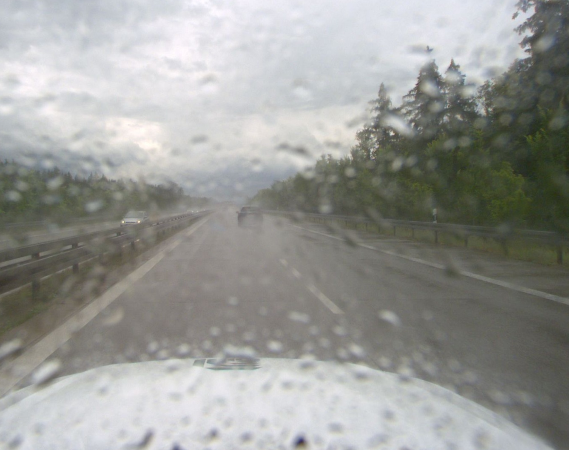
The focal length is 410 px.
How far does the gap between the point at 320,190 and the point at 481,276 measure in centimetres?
3341

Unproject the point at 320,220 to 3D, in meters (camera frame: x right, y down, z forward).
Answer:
(3.15, -0.51, 42.50)

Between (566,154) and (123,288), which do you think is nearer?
(123,288)

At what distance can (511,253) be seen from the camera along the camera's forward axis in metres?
12.9

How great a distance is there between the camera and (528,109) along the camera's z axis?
3794cm

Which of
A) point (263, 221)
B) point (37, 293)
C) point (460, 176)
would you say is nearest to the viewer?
point (37, 293)

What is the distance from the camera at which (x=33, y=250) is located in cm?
667

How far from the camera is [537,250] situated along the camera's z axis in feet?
47.0

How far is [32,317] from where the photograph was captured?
5.38 m

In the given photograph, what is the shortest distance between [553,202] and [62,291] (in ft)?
54.2

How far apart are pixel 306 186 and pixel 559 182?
27709 mm

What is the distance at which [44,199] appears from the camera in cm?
3922

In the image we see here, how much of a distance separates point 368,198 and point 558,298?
26903 millimetres

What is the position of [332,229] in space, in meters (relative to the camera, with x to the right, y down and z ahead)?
(4.32, 0.30, 42.39)

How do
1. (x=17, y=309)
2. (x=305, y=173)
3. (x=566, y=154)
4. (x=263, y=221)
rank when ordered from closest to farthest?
(x=17, y=309)
(x=566, y=154)
(x=263, y=221)
(x=305, y=173)

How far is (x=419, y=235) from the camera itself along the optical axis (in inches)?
703

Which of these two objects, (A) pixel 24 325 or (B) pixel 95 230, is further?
(B) pixel 95 230

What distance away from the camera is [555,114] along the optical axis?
629 inches

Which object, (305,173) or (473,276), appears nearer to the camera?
(473,276)

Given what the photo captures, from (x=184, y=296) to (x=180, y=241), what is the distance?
1139 centimetres

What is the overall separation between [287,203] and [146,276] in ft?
111

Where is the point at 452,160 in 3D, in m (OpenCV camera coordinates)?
(8.64, -3.45, 23.45)

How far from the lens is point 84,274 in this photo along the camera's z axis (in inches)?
365
